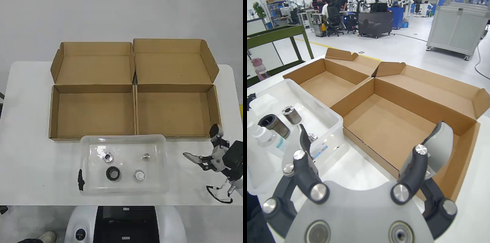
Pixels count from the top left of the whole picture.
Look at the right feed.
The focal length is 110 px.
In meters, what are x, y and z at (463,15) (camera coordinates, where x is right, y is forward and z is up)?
(1.641, 1.637, 1.824)

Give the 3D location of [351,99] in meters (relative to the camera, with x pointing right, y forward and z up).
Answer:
(-0.057, 0.351, 0.071)

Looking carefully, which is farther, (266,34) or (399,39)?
(399,39)

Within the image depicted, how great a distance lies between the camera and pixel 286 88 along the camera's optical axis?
14.16 inches

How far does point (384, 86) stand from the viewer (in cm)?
38.0

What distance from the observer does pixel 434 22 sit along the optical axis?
6.245ft

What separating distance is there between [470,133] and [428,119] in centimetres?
11.0

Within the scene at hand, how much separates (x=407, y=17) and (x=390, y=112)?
4.76m

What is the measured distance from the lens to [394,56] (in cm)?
208.7

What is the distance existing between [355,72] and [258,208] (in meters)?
0.78

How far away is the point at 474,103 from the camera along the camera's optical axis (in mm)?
340

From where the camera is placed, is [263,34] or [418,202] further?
[263,34]

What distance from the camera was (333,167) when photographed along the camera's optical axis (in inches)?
10.50

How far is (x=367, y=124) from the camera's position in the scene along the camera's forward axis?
1.110ft

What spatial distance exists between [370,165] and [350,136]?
3.36 inches

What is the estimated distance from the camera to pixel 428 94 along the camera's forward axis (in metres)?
0.34

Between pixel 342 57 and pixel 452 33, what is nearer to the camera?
pixel 342 57

